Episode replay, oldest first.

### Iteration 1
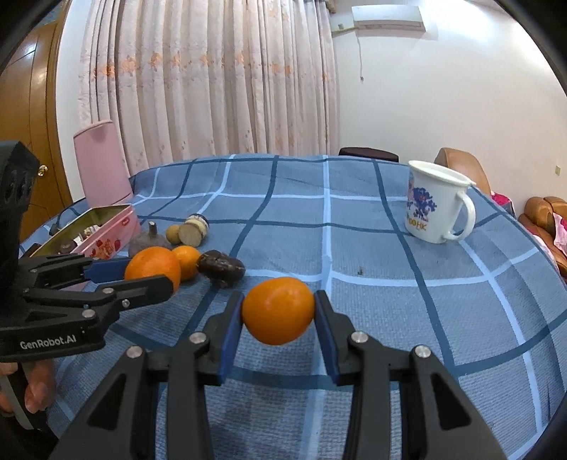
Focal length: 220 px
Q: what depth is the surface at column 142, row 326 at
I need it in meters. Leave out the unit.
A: 0.156
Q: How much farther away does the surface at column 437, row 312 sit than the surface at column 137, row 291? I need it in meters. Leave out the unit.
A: 0.041
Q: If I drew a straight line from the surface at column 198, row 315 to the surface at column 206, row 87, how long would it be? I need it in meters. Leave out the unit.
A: 1.403

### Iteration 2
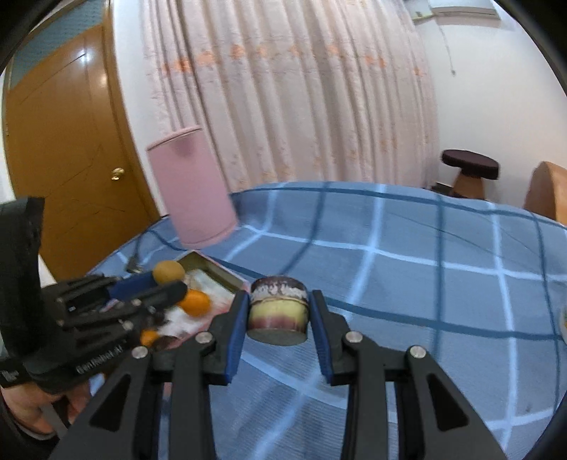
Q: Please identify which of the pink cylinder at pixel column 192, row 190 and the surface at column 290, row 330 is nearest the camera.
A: surface at column 290, row 330
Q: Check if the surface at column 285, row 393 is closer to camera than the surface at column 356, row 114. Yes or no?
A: yes
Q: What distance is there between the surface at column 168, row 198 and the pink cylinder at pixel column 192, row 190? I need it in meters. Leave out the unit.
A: 0.058
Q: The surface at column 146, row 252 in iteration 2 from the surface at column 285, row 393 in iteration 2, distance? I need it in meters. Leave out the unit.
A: 0.425
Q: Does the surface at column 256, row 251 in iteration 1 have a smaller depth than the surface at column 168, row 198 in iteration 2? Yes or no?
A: yes
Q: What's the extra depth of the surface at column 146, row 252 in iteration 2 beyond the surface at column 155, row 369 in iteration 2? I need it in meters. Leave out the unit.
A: 0.370
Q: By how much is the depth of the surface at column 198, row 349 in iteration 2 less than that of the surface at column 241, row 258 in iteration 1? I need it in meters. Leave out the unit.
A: 0.167
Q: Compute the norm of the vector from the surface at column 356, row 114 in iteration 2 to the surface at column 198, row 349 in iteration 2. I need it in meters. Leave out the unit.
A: 1.515
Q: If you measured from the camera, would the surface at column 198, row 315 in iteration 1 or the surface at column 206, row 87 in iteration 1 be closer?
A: surface at column 198, row 315 in iteration 1
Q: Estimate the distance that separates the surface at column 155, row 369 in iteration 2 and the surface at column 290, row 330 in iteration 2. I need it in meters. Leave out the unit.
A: 0.067
